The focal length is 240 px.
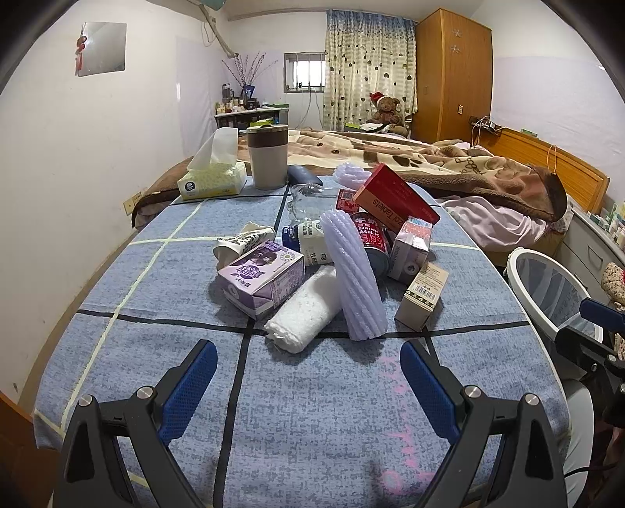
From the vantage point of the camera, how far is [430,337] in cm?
19.6

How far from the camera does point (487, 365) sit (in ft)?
0.540

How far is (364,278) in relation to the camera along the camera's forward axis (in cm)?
18.7

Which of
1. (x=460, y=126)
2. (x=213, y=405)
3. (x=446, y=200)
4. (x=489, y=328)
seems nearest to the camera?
(x=213, y=405)

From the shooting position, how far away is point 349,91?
6.695ft

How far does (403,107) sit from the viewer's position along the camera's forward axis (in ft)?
6.659

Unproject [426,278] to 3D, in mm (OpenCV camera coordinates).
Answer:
(113, 4, 215)

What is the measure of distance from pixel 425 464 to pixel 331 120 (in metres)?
2.834

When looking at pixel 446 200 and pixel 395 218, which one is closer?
pixel 395 218

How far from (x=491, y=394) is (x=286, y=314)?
19.5cm

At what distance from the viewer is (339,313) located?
22.0cm

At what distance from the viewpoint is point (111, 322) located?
196 millimetres

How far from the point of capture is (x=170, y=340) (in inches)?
7.42

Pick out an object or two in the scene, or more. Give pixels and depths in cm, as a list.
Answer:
- rolled white towel [305, 309]: 19.7 cm
- blue checked cloth [313, 430]: 13.7 cm
- purple carton [262, 278]: 20.7 cm
- beige box [422, 295]: 19.6 cm
- red can [371, 242]: 22.7 cm
- purple foam sleeve [356, 274]: 18.7 cm

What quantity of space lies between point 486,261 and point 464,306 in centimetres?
12.0

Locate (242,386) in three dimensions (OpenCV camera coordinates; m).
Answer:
(-0.050, 0.084, 0.162)

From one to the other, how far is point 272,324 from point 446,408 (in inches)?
5.83

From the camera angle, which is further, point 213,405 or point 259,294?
point 259,294
